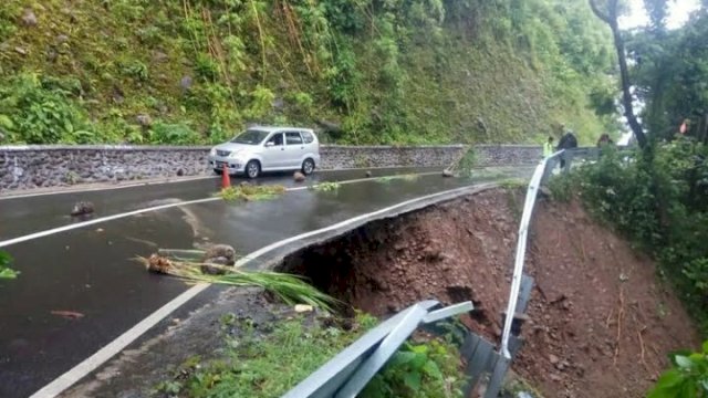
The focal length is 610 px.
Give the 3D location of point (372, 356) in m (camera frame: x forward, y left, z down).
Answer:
(3.12, -0.09, 0.80)

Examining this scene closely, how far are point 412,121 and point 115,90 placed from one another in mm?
15738

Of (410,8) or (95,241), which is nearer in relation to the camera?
(95,241)

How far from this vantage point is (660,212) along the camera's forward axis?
52.9ft

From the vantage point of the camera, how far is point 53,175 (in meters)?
14.9

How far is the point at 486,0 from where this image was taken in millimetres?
41719

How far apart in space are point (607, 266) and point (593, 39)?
46169mm

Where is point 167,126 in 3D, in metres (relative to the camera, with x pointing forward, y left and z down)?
(19.83, 6.02, -2.34)

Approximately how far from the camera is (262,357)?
489cm

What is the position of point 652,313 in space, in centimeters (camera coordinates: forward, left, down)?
(1403, -682, 262)

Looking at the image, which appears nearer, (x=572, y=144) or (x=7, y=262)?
(x=7, y=262)

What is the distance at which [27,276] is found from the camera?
704 centimetres

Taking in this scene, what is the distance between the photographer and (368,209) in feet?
43.2

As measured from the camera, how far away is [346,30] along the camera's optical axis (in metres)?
30.1

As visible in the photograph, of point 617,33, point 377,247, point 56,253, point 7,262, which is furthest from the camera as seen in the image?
point 617,33

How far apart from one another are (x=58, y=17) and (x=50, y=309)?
16.9 m

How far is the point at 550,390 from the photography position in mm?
10477

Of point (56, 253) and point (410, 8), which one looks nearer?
point (56, 253)

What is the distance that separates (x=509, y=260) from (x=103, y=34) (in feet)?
52.1

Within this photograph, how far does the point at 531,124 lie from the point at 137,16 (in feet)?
91.3

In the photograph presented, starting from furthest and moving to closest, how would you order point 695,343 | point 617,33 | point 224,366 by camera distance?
point 617,33
point 695,343
point 224,366

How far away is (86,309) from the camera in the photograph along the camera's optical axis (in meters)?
6.12

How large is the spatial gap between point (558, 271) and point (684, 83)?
7294 mm
